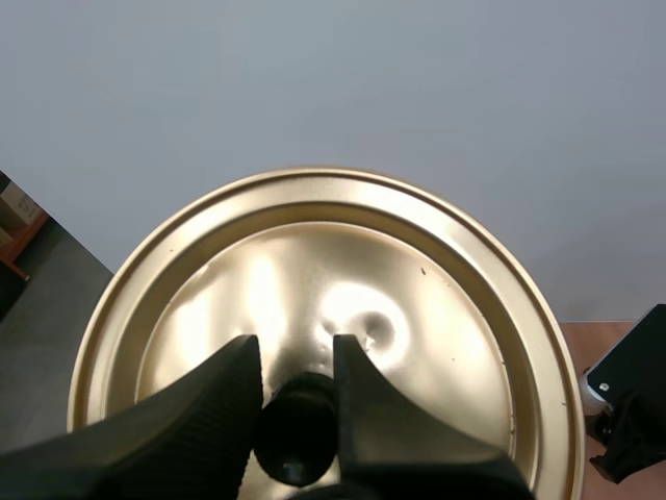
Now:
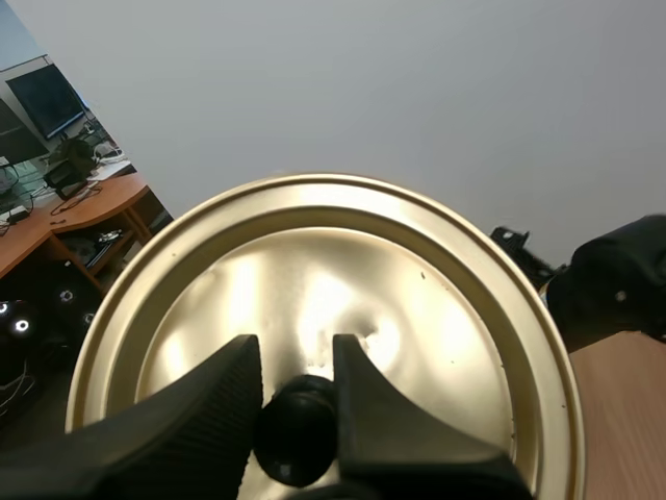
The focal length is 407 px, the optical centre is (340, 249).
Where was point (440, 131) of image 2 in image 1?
[372, 108]
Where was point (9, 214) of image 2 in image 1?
out of view
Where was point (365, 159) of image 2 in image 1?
[277, 134]
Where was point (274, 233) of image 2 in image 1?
moved
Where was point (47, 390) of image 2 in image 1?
out of view
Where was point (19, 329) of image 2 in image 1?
out of view
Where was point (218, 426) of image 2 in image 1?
on the gripper
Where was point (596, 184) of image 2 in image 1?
[543, 183]
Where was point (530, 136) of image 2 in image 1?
[478, 124]
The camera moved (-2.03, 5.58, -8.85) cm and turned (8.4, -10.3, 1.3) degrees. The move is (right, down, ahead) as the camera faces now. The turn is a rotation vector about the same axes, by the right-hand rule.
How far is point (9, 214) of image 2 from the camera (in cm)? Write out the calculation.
In image 1: out of view, so can't triangulate
Estimated depth ≈ 225.1 cm
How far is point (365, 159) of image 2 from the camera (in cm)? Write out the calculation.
In image 1: (277, 134)
Lens distortion: small
With the camera's turn undone = (277, 134) rotated by (-8.4, 10.3, -1.3) degrees = (350, 198)
Parallax in y = 198 - 159 = 39 px
Pixels from centre = 198 - 249 = -51 px
Depth = (focal length × move down - pixels from centre × move ahead) / parallax = (407 × 5.58 - (-51) × (-8.85)) / 39 = (2271.06 - 451.35) / 39 = 1819.71 / 39 = 46.7 cm
